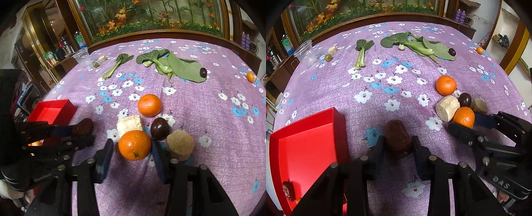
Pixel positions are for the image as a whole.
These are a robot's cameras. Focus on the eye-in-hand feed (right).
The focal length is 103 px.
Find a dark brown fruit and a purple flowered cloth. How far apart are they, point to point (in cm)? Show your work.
Dark brown fruit: at (397, 138), depth ≈ 10.6 cm
Purple flowered cloth: at (382, 80), depth ≈ 17.6 cm
Difference across the image ≈ 9.0 cm
Depth difference = 17.6 - 10.6 = 7.0 cm
Distance = √(difference across the image² + depth difference²) = √(9.0² + 7.0²) = 11.4 cm
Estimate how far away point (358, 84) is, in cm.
16.6
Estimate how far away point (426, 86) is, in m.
0.163
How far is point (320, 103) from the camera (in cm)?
15.0
